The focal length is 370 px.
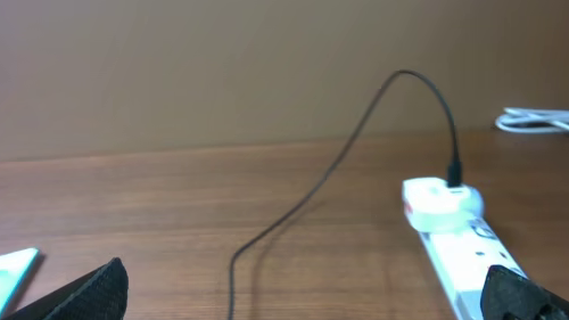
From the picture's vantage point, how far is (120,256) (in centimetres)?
41.3

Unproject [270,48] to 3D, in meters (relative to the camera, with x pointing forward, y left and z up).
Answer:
(0.572, 0.021, 0.174)

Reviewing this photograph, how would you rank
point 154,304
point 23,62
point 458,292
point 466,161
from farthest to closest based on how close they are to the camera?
1. point 23,62
2. point 466,161
3. point 154,304
4. point 458,292

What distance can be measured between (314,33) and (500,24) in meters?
0.28

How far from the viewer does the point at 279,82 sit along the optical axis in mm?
596

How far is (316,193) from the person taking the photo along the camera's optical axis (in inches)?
19.10

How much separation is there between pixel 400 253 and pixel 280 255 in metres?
0.12

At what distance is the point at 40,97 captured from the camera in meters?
0.63

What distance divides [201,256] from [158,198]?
0.15 m

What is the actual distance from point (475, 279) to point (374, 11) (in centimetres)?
40.0

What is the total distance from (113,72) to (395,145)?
0.47 meters

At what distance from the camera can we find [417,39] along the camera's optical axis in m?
0.55

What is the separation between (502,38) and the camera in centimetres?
54.1

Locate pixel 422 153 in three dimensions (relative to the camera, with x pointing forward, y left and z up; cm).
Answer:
(55.1, -21.1, 1.0)

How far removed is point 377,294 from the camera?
1.074 feet

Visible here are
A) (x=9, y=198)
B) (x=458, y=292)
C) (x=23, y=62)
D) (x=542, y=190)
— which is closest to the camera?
(x=458, y=292)

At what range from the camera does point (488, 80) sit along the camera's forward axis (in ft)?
1.88

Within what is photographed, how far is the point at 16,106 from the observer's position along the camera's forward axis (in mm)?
641

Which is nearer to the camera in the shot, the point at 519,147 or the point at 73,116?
the point at 519,147

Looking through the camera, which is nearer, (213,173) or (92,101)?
(213,173)

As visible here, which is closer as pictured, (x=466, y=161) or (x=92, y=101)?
(x=466, y=161)

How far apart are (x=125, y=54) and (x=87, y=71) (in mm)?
74

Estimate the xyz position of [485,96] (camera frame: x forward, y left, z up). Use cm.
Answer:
(58.6, -33.2, 10.5)
